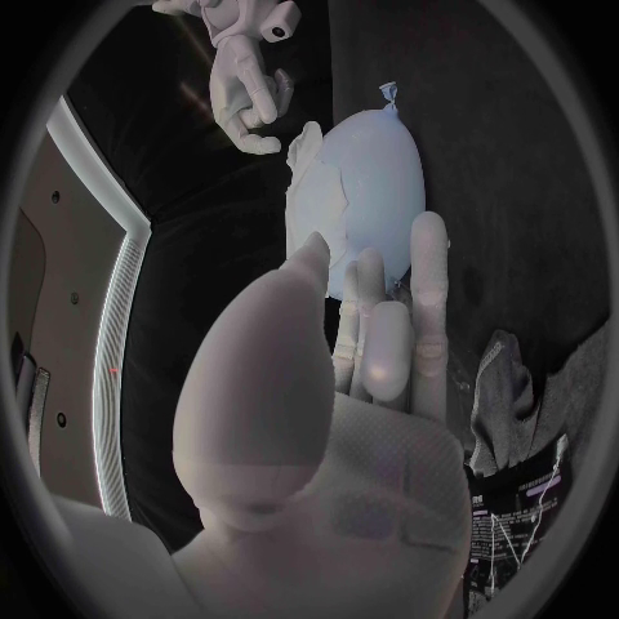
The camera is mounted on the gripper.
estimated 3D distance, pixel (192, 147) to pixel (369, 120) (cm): 129.3
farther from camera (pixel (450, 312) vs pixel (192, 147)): pixel (192, 147)
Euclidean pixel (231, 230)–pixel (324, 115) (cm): 81.3
